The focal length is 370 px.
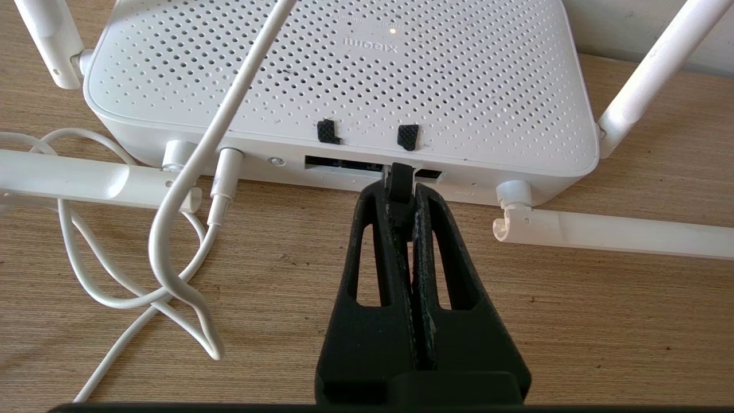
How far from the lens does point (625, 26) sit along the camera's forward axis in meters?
0.22

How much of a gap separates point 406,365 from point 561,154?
0.12m

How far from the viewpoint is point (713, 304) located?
0.581 ft

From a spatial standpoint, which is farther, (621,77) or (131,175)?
(621,77)

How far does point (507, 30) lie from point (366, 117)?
0.08m

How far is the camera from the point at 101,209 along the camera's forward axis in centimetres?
15.2

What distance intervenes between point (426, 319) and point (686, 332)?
6.35 inches

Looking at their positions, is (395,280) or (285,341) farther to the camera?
(285,341)

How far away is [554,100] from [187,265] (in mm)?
167

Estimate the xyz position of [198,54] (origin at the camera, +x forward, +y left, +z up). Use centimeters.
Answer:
(14.3, 6.5, 6.0)

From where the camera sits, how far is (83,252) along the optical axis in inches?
5.64

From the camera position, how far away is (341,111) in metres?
0.14

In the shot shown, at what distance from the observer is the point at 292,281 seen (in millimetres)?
151

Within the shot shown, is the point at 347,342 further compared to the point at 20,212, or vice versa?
the point at 20,212

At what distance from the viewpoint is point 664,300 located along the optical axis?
17.4 centimetres

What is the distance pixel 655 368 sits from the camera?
0.16 metres

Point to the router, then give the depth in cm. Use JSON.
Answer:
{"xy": [344, 74], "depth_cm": 14.9}

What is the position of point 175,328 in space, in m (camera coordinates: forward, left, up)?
(0.138, 0.071, -0.043)
